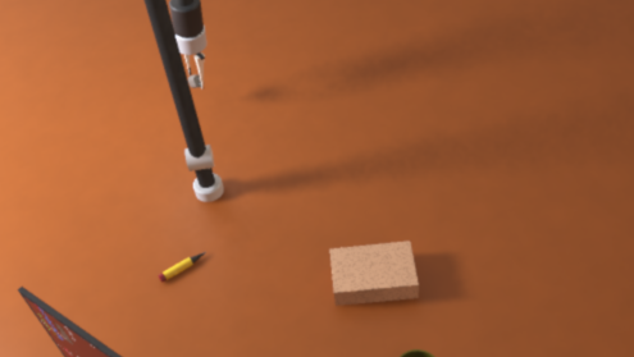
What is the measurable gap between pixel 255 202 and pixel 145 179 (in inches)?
11.79

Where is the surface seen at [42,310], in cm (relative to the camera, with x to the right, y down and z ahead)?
(-37.4, 18.0, 95.1)

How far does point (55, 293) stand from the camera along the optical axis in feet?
5.052

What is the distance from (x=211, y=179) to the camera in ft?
5.457

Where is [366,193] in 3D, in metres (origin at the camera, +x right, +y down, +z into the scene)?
(0.112, 0.036, 1.660)

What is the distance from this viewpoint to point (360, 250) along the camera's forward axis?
149.1cm

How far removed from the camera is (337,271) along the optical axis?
1.458 meters

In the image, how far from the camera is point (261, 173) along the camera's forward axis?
1.737m

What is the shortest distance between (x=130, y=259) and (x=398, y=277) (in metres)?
0.600

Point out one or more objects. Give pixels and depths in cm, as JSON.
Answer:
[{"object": "box", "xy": [374, 273], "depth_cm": 144.8}]

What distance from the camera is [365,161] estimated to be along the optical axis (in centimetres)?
173.0

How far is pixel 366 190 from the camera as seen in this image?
1668mm

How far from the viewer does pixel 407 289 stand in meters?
1.430
